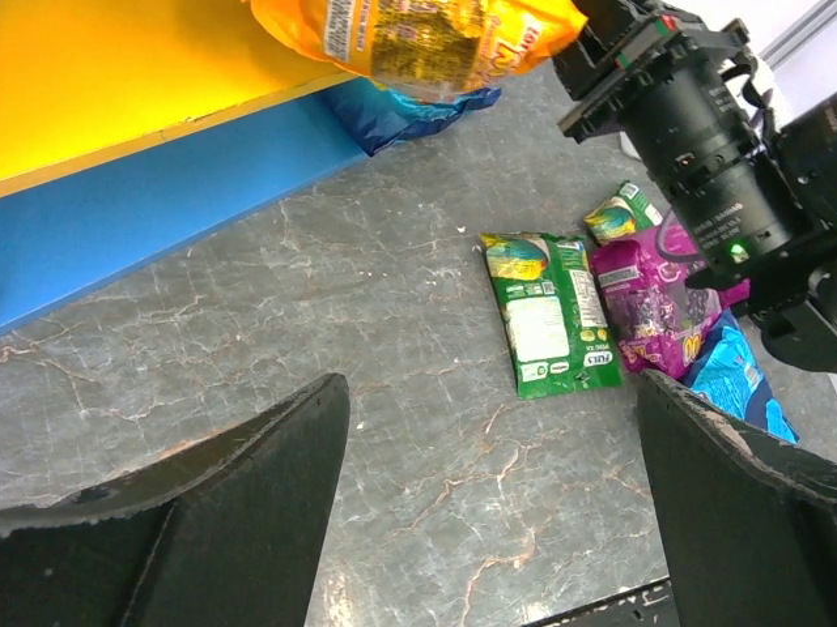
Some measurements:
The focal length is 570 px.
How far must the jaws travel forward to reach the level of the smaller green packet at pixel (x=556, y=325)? 253 mm.
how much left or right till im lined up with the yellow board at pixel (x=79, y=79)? 196 mm left.
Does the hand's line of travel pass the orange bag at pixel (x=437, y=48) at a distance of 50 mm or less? Yes.
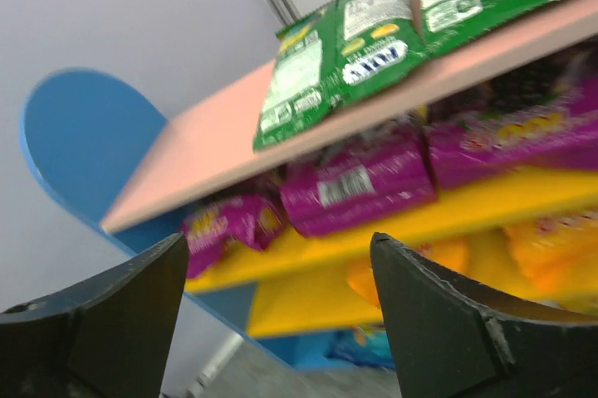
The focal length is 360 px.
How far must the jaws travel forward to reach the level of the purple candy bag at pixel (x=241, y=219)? 125 mm.
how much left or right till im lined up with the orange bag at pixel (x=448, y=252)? 158 mm right.
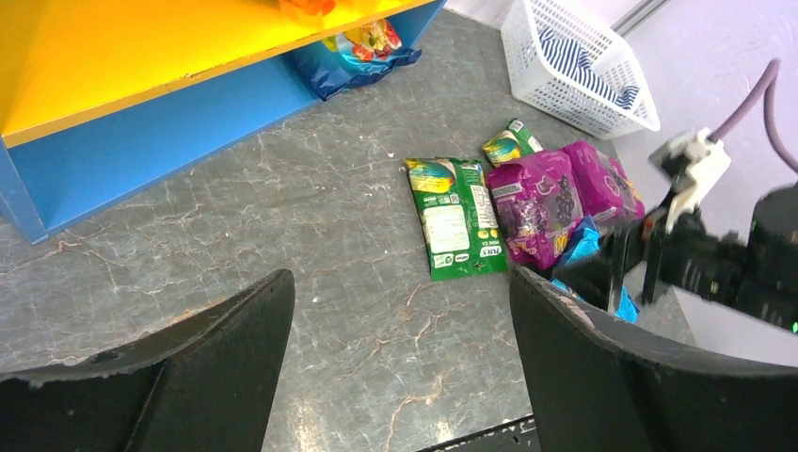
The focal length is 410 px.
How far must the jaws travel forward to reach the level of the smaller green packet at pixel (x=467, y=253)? 226 mm.
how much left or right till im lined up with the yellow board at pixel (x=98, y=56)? 190 mm left.
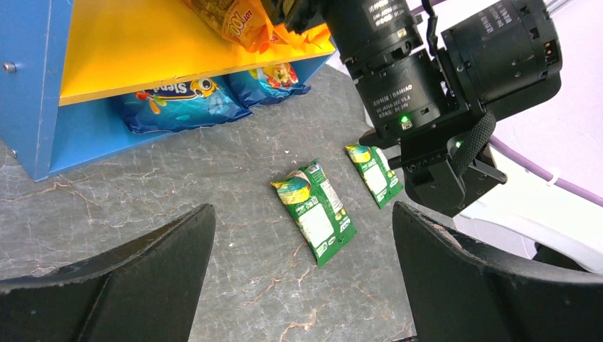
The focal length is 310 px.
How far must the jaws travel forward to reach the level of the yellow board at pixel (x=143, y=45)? 220 mm.
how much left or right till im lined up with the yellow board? 164 mm left.
